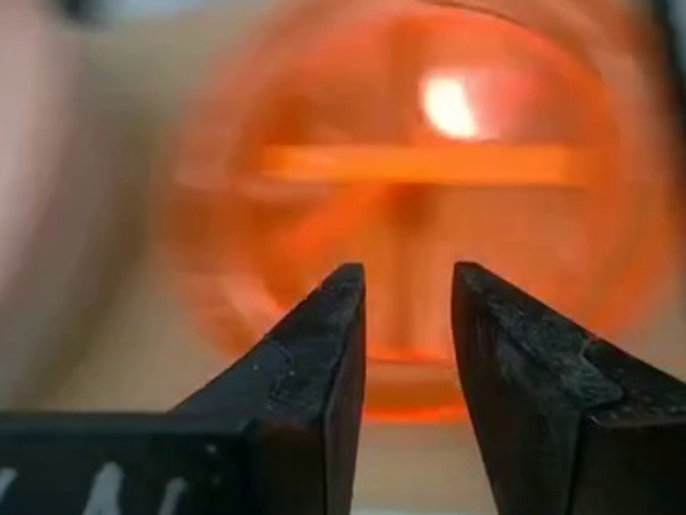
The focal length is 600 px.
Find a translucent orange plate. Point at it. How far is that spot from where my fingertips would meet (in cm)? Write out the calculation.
Where the fingertips would meet: at (411, 299), depth ≈ 11.0 cm
Translucent orange plate: at (422, 133), depth ≈ 19.6 cm
Forward = object depth - fingertip depth = 19.6 - 11.0 = 8.6 cm
Right of the fingertips ≈ 1.1 cm
Down from the fingertips ≈ -3.9 cm
Straight-line distance = √(forward² + right² + down²) = √(8.6² + 1.1² + (-3.9)²) = 9.5 cm
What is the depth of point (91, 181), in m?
0.216
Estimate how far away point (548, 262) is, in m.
0.163
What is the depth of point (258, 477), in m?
0.039
